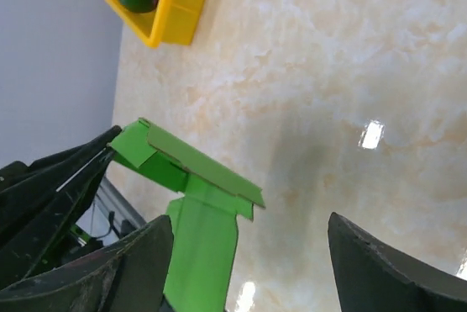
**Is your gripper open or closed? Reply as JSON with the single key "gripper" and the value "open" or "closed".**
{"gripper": "open"}

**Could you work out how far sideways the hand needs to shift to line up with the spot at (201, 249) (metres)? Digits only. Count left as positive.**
0.044

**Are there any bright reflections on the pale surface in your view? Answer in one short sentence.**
Yes, a few small bright glints of light reflect off the pale surface.

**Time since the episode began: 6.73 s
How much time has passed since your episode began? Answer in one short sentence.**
6.73 s have passed since the episode began.

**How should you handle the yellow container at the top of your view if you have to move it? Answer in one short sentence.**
Grip it gently by its rim and keep it level so that whatever is inside doesn't fall out.

